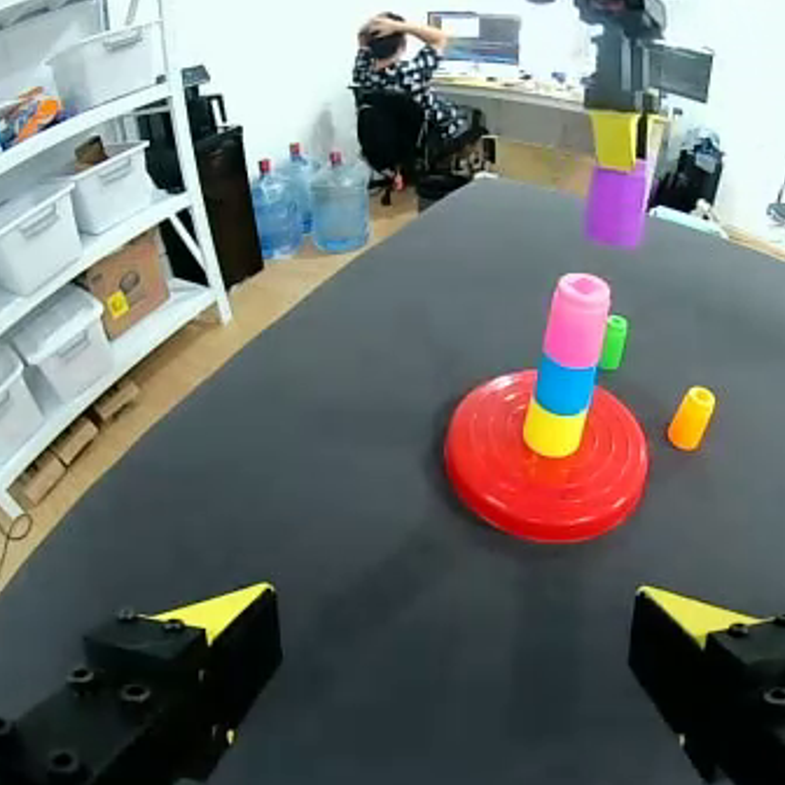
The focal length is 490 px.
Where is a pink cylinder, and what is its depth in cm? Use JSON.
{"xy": [582, 297], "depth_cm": 29.5}
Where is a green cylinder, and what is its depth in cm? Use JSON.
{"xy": [620, 335], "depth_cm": 47.6}
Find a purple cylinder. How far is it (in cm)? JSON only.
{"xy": [620, 192], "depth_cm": 24.8}
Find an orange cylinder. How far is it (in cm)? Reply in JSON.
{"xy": [692, 417], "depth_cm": 40.6}
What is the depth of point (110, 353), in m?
1.280
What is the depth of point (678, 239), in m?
0.779
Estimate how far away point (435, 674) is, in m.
0.285
